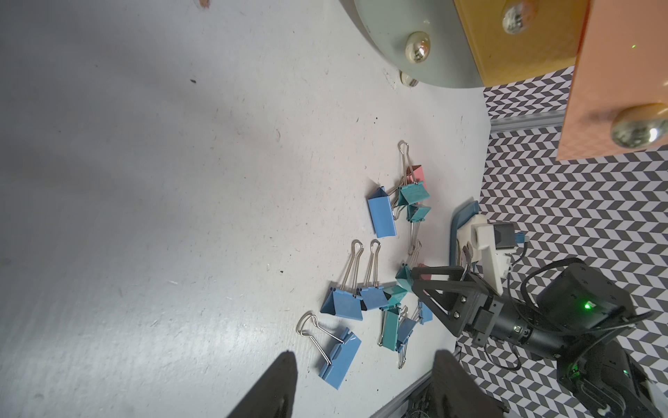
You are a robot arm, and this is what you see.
what's the side-to-side gap from the fingers to the blue clip located at x=339, y=360
Answer: 0.014m to the left
To aim at the blue clip located at x=339, y=360, must I shift up or down in what my camera sees?
Answer: down
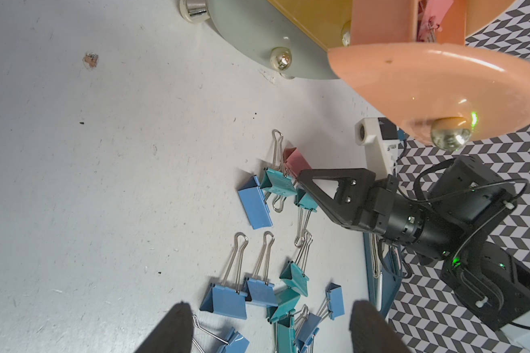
what's the side-to-side gap from the fingers to the blue clip located at x=250, y=194
Answer: 0.007m to the left
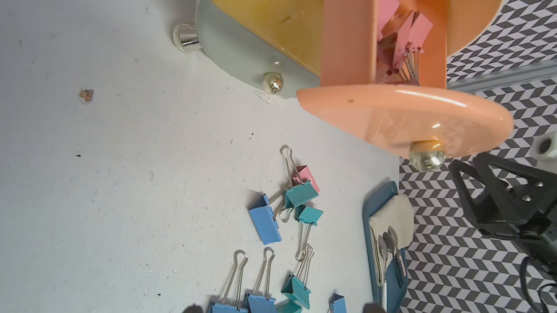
what's the side-to-side gap from the fingers to the blue clip located at x=262, y=214
Answer: 0.008m to the left
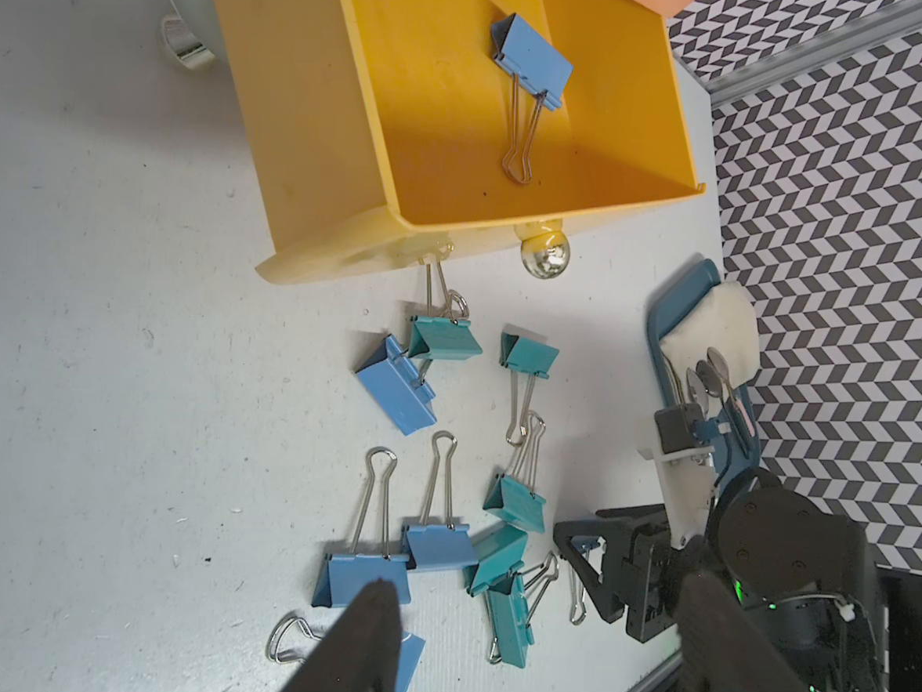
what's the side-to-side gap from the fingers to the blue binder clip located at x=353, y=567
Answer: 0.089m to the left
